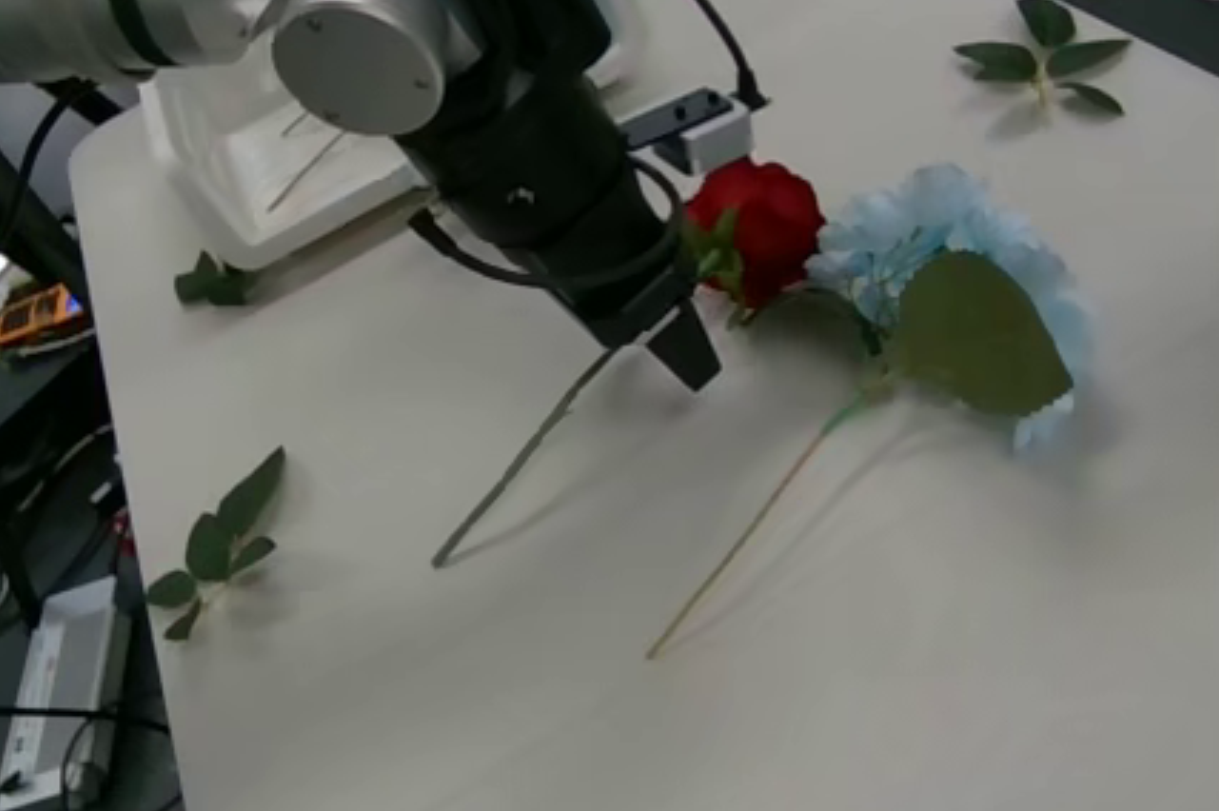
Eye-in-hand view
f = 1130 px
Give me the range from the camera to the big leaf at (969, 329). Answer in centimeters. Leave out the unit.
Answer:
53.0
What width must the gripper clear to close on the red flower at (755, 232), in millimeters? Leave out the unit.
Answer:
74
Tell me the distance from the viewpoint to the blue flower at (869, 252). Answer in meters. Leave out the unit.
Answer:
0.599
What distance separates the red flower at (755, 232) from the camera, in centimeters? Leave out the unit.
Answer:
63.7
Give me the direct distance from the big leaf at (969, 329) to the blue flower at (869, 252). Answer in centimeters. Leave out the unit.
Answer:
8.9
